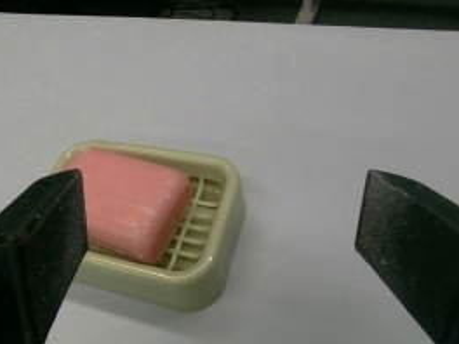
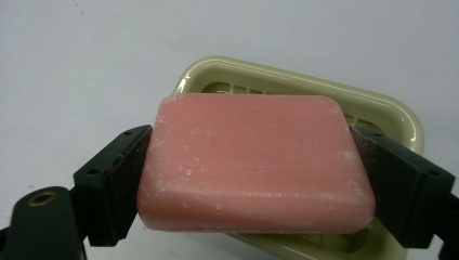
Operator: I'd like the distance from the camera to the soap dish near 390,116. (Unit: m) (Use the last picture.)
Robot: 0.110
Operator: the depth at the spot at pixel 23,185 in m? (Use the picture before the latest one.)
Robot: 0.271
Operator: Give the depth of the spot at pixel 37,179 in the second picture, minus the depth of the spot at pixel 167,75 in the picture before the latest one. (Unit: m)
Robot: -0.178
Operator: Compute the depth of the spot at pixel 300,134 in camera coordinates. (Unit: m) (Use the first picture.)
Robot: 0.279
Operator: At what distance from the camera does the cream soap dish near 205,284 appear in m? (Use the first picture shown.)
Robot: 0.188
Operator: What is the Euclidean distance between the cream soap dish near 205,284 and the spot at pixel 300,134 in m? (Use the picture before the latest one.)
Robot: 0.138
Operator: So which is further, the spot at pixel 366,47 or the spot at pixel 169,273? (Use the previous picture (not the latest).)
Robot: spot at pixel 366,47
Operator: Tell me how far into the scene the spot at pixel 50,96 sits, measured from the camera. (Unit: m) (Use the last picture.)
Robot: 0.186
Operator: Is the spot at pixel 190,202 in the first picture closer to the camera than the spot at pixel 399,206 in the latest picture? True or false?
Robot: false
